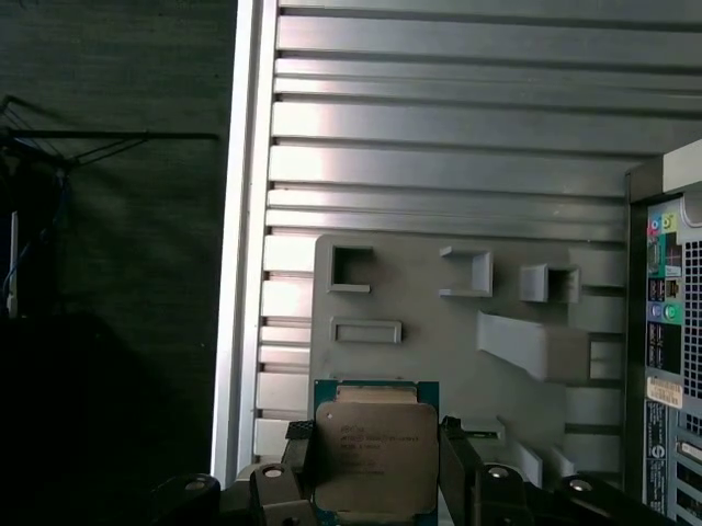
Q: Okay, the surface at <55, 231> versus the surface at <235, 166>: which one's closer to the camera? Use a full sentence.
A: Comparing how far the surface at <55, 231> and the surface at <235, 166> are from the camera, the nearer is the surface at <235, 166>.
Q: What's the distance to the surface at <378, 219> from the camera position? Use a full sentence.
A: The range from the camera to the surface at <378, 219> is 38.1 cm.
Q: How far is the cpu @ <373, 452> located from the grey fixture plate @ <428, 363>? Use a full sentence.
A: The Euclidean distance from the cpu @ <373, 452> to the grey fixture plate @ <428, 363> measures 22.6 cm.
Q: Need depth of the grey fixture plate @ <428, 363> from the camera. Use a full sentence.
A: The z-distance from the camera to the grey fixture plate @ <428, 363> is 36.8 cm.
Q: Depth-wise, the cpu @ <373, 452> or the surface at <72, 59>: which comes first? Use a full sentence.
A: Of the cpu @ <373, 452> and the surface at <72, 59>, the shallower in depth is the cpu @ <373, 452>.
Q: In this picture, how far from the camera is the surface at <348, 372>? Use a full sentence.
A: From the lens, the surface at <348, 372> is about 36.6 cm away.
